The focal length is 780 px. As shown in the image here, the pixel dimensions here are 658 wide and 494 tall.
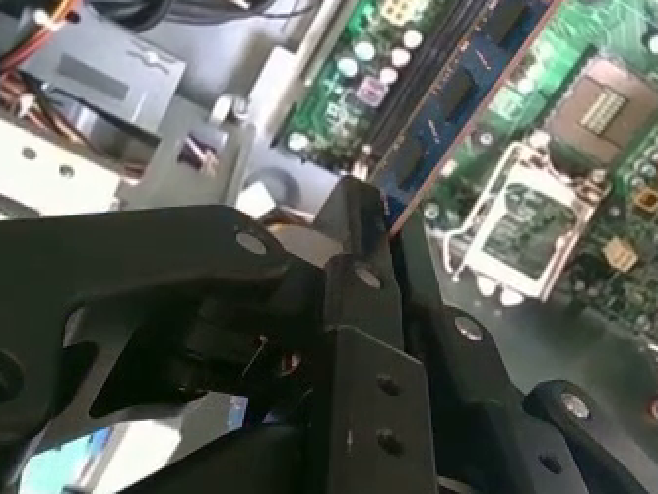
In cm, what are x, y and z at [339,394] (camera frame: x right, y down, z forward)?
(0.1, 1.6, 8.4)

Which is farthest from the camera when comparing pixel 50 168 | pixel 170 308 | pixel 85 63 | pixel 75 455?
pixel 85 63

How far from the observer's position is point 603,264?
0.381 meters

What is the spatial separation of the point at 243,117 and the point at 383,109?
62 millimetres

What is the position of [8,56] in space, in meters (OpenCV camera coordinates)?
(-0.118, -0.070, 0.288)

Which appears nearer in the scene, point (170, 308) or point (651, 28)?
point (170, 308)

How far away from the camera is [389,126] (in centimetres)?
34.0

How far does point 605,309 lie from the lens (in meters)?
0.397

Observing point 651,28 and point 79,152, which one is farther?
point 651,28

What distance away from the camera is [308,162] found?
36.7 cm

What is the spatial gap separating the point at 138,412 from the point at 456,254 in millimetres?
271

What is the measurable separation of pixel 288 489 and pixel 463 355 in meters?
0.040

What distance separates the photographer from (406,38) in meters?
0.315

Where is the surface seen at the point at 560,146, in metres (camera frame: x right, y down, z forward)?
(0.105, -0.046, 0.352)

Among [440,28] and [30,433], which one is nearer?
[30,433]

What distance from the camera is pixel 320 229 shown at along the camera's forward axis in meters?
0.146

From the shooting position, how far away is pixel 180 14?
1.071 feet

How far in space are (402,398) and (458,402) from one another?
0.015m

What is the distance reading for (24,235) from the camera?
0.088m

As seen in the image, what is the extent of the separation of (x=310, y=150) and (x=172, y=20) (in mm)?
82

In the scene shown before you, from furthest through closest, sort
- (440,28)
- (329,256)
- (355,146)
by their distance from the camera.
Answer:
1. (355,146)
2. (440,28)
3. (329,256)

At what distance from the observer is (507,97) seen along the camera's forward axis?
34.1 cm

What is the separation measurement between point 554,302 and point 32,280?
0.352m
